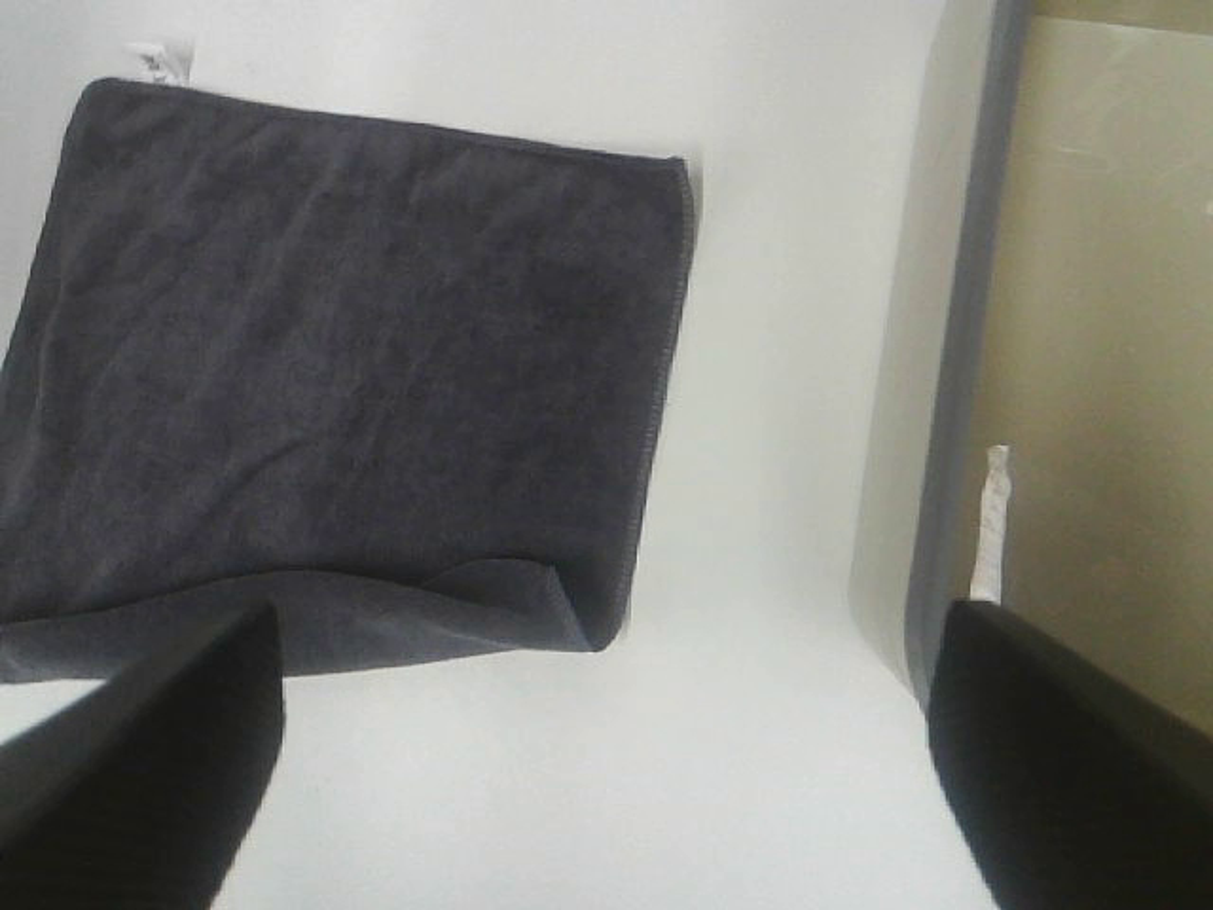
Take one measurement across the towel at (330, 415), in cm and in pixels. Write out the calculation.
True size ≈ 28.2 cm
Opposite edges: (293, 676), (374, 121)
Apparent size = √((374 - 293)² + (676 - 121)²) = 561 px
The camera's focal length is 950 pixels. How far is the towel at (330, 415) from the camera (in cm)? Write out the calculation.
Distance from the camera = focal length · true size / apparent size = 950 · 28.2 / 561 = 47.8 cm
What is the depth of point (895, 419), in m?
0.445
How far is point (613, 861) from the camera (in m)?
0.427
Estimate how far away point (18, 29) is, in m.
0.526
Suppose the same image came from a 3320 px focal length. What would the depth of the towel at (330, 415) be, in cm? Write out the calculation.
Distance from the camera = focal length · true size / apparent size = 3320 · 28.2 / 561 = 166.9 cm
